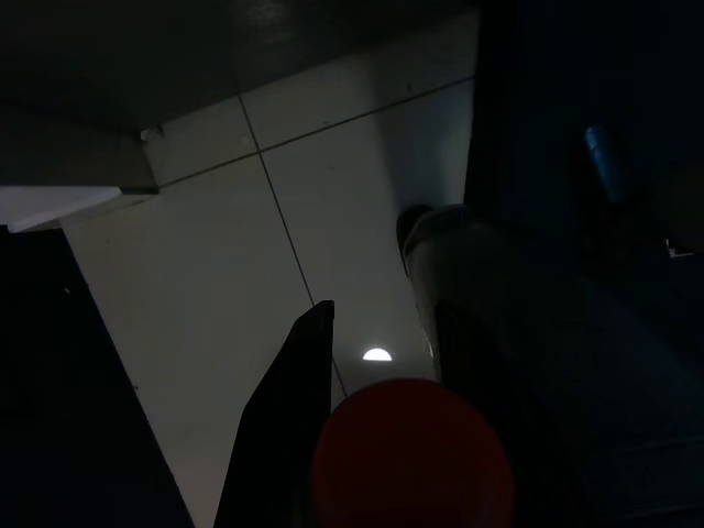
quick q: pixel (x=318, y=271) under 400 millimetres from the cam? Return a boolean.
false

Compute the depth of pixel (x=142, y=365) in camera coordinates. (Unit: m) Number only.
0.654

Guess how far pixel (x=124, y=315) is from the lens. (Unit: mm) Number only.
641

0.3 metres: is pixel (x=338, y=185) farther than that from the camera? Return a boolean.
true

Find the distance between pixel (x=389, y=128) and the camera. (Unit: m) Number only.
0.590

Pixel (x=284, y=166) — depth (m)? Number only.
0.604

